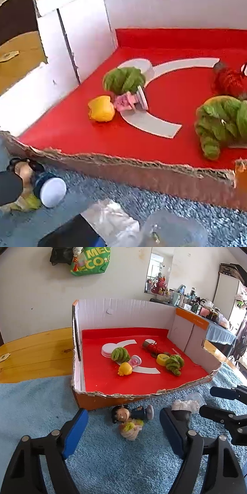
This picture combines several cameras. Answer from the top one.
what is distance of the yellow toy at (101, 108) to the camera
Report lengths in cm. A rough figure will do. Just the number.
23
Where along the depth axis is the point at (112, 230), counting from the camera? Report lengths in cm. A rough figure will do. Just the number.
13
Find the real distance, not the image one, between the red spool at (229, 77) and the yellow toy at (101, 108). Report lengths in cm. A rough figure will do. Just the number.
11
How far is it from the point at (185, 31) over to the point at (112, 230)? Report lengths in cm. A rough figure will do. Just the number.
24
